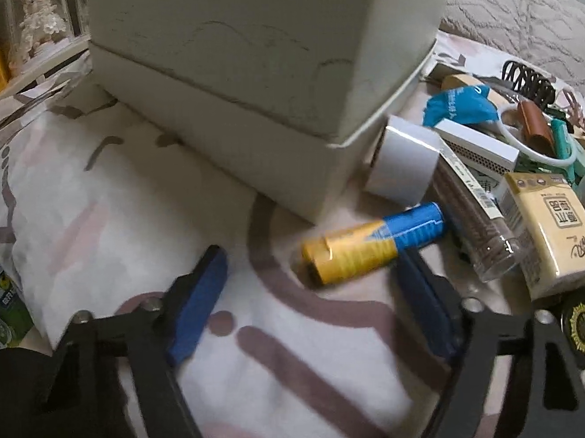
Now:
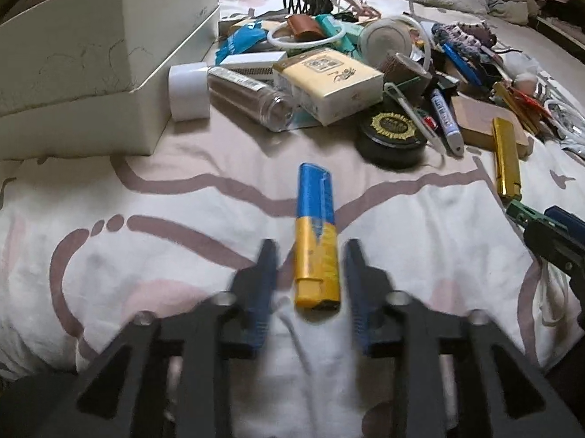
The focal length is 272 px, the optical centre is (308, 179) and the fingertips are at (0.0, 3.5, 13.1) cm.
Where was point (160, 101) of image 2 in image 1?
[356, 158]
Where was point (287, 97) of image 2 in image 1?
[518, 250]
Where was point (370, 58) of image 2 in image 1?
out of view
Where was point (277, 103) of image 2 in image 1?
[508, 257]
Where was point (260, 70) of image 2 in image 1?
[476, 157]
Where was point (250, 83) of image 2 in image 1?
[482, 197]
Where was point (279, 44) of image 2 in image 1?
[510, 138]
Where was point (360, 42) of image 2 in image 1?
[584, 178]
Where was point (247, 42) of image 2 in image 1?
[474, 114]
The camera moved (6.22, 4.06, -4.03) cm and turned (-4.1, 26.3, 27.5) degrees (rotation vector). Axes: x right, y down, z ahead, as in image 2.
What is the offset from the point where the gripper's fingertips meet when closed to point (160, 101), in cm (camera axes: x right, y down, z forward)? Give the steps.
Match in image 1: (356, 158)
Lens distortion: too large to triangulate
Depth by eye ≈ 16.7 cm
Right of the camera ≈ -10.5 cm
Down from the camera ≈ -5.5 cm
From the fingertips = (right, down, depth) − fingertips = (-10.5, -5.5, 16.7) − (0.0, 3.5, 13.1) = (-10.5, -9.0, 3.6) cm
Would the fingertips close on that exact spot? no
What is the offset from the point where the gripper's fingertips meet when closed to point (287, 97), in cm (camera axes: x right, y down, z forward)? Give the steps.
Match in image 1: (518, 250)
Lens distortion: too large to triangulate
Depth by eye ≈ 16.9 cm
Right of the camera ≈ -1.4 cm
Down from the camera ≈ -5.3 cm
From the fingertips = (right, down, depth) − fingertips = (-1.4, -5.3, 16.9) − (0.0, 3.5, 13.1) = (-1.4, -8.8, 3.8) cm
Would the fingertips close on that exact spot? no
